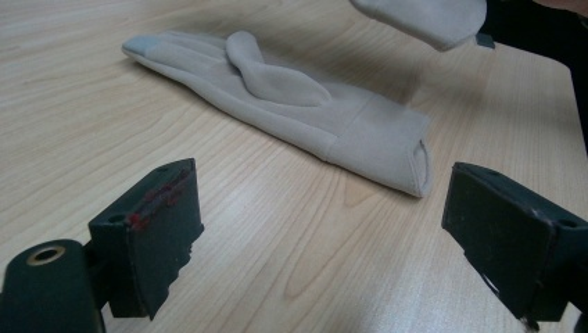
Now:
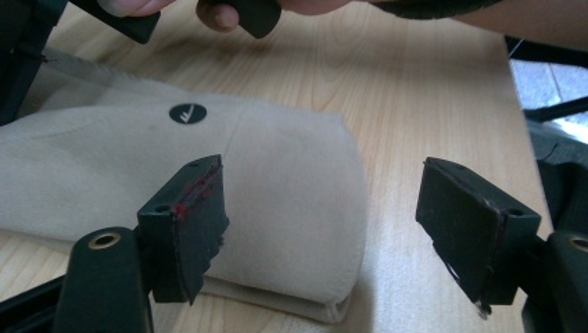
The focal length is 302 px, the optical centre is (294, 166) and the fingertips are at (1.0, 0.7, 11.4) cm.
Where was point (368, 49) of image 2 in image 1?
[457, 79]
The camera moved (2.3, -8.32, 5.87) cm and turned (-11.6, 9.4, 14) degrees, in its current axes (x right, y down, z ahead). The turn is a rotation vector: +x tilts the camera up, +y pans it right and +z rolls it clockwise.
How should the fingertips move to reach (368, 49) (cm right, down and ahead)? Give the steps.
In image 1: (457, 79)
Lens distortion: small
Corrected for the turn = (457, 79) rotated by (11.6, -9.4, -14) degrees = (377, -16)
Disparity in y = -16 - 49 = -65 px
Pixels from centre = -16 - 166 = -182 px
Depth = (focal length * move down - pixels from centre * move ahead) / disparity = (302 * (-8.32) - (-182) * 5.87) / (-65) = (-2512.64 - (-1068.34)) / (-65) = -1444.3 / (-65) = 22.2 cm
Right of the camera = (x - centre x) * depth / focal length = (368 - 294) * 22.2 / 302 = 5.4 cm
Down from the camera = (y - centre y) * depth / focal length = (49 - 166) * 22.2 / 302 = -8.6 cm
Offset = (right, down, depth) - fingertips = (5.4, -8.6, 22.2) - (1.0, 0.7, 11.4) = (4.4, -9.3, 10.8) cm
Is that point where the fingertips would close? no
